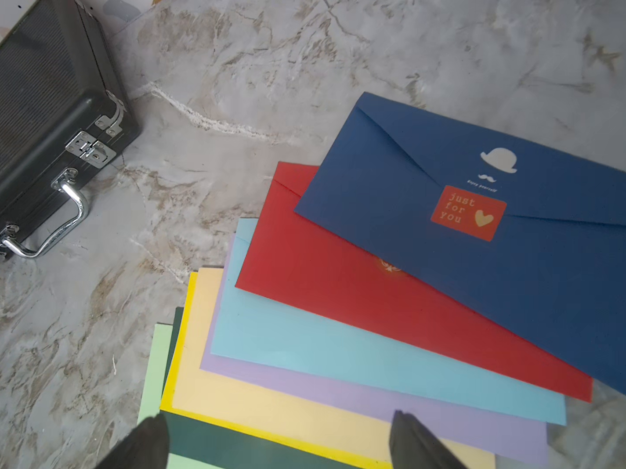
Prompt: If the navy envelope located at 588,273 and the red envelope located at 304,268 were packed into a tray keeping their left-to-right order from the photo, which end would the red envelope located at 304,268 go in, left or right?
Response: left

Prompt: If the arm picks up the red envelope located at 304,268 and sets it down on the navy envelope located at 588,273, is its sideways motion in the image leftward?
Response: no

